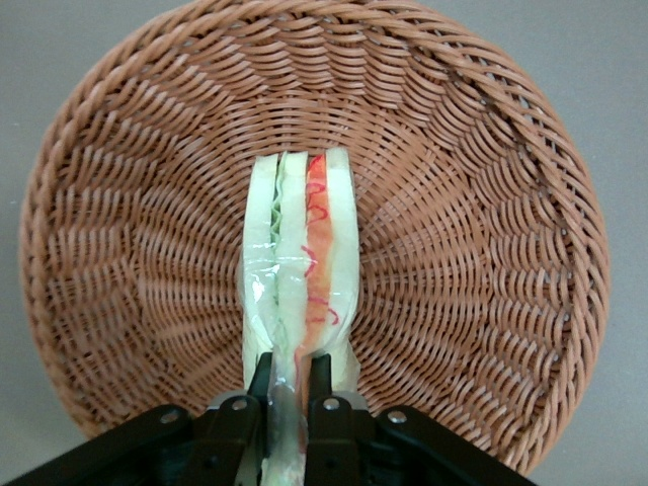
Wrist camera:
<question>How far apart, point to point, are the shallow reddish-brown wicker basket located at (486,254) and the triangular tan-bread sandwich located at (301,264)? A rough figure will do.</question>
<answer>Roughly 12 centimeters.</answer>
<question>How long would a straight line from the point at (17,96) to the point at (473,185) be? A rough figure will do.</question>
<answer>Roughly 28 centimeters.</answer>
<question>Compute the depth of the shallow reddish-brown wicker basket located at (486,254) in camera coordinates. A rough figure will do.</question>
<answer>Roughly 22 centimeters.</answer>
<question>Figure out whether the point at (17,96) or the triangular tan-bread sandwich located at (301,264) is nearer the camera.</question>
<answer>The triangular tan-bread sandwich located at (301,264).</answer>
